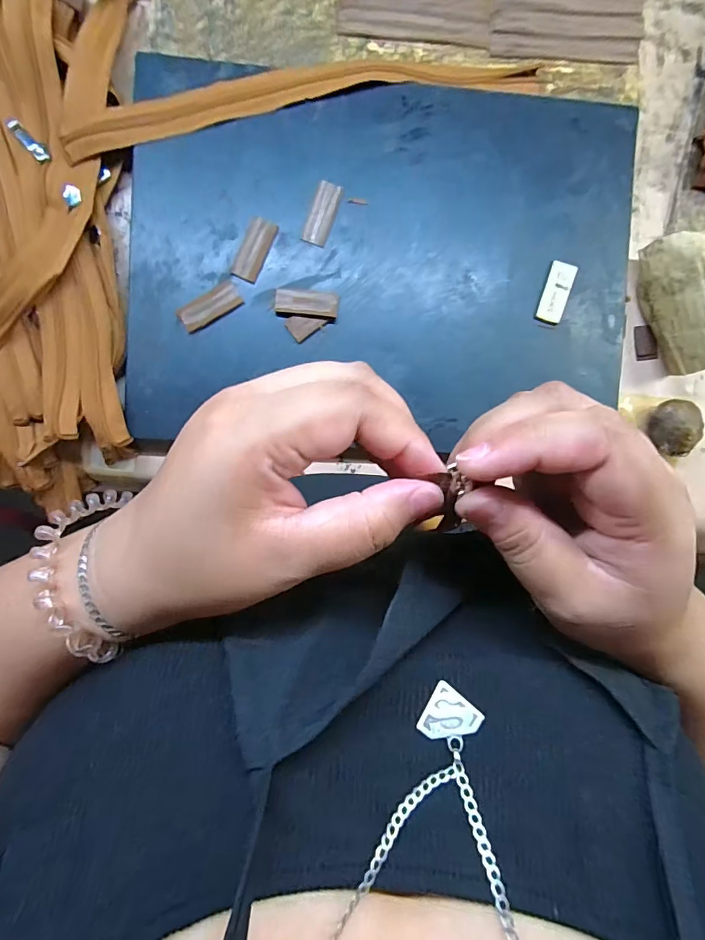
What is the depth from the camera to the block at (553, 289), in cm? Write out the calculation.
Edge pixels: (565, 262), (545, 323)
Physical span across the line of sight ~ 5.3 cm
Span in the image = sqrt((565 - 545)**2 + (323 - 262)**2) = 64 px
Focal length ~ 450 px
Depth = focal length * physical span / span in the image = 450 * 5.3 / 64 = 37.3 cm
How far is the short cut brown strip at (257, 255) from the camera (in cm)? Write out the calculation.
Edge pixels: (267, 221), (240, 280)
Physical span across the line of sight ~ 5.0 cm
Span in the image = sqrt((267 - 240)**2 + (280 - 221)**2) = 65 px
Depth = focal length * physical span / span in the image = 450 * 5.0 / 65 = 34.6 cm
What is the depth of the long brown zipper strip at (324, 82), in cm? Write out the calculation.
Edge pixels: (64, 141), (536, 70)
Physical span across the line of sight ~ 38.2 cm
Span in the image = sqrt((536 - 64)**2 + (141 - 70)**2) = 477 px
Depth = focal length * physical span / span in the image = 450 * 38.2 / 477 = 36.0 cm
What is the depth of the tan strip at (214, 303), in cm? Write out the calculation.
Edge pixels: (181, 324), (237, 289)
Physical span across the line of sight ~ 5.2 cm
Span in the image = sqrt((237 - 181)**2 + (324 - 289)**2) = 66 px
Depth = focal length * physical span / span in the image = 450 * 5.2 / 66 = 35.5 cm
